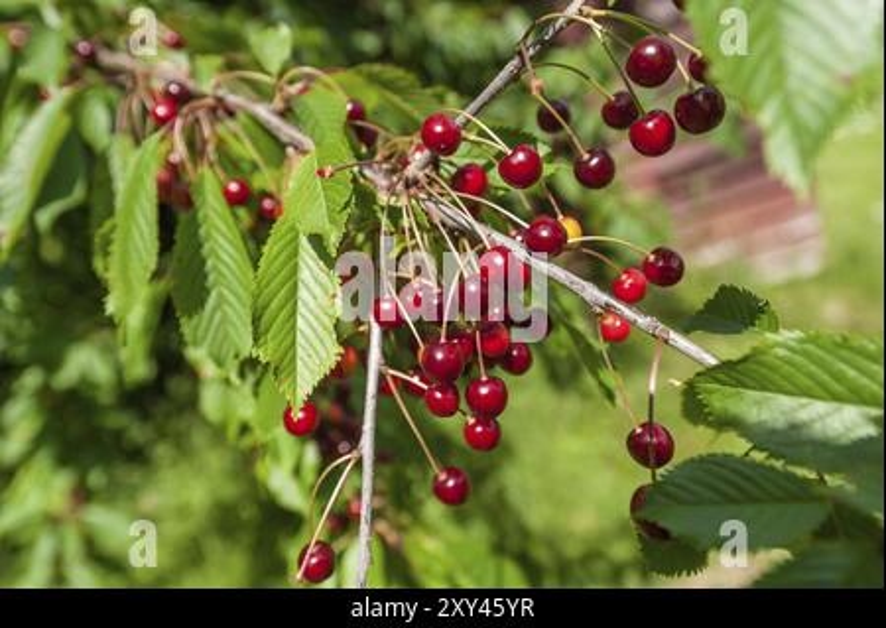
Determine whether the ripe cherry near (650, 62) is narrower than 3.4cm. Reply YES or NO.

YES

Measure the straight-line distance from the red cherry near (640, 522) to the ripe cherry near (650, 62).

15.8cm

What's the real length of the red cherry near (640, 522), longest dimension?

1.9cm

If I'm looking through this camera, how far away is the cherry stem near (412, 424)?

48.8cm

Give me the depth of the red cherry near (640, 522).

46.4cm

